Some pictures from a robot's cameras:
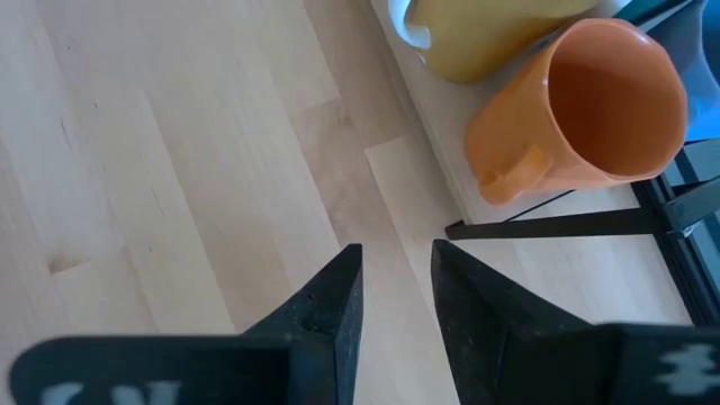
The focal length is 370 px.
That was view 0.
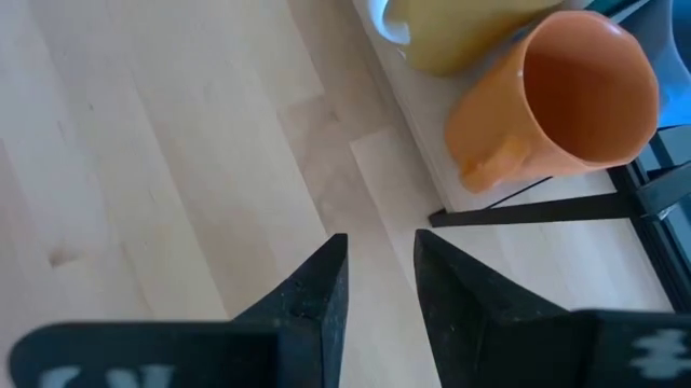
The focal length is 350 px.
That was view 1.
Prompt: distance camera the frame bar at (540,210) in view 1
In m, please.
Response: 0.181 meters.

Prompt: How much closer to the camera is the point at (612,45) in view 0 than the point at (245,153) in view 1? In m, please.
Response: 0.081 meters.

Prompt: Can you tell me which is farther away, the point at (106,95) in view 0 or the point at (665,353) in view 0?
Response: The point at (106,95) in view 0.

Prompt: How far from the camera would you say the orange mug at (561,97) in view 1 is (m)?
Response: 0.232 meters.

